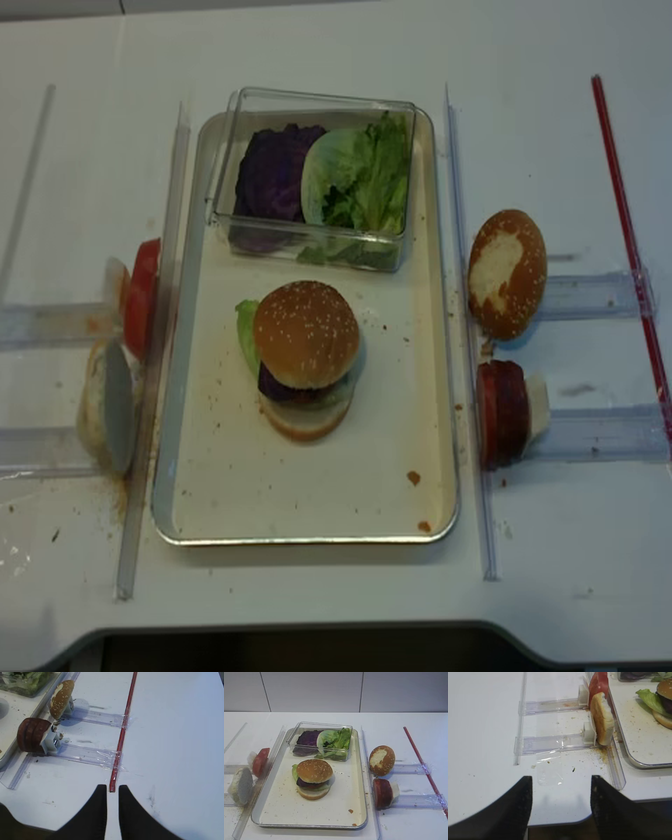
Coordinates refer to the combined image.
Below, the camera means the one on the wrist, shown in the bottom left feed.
Input: Left of the end effector or right of it, where's the thin red strip @ (123, 729)?
Output: right
Input: would 4.9 in of forward travel leave the gripper short of the thin red strip @ (123, 729)
Answer yes or no.
Output: yes
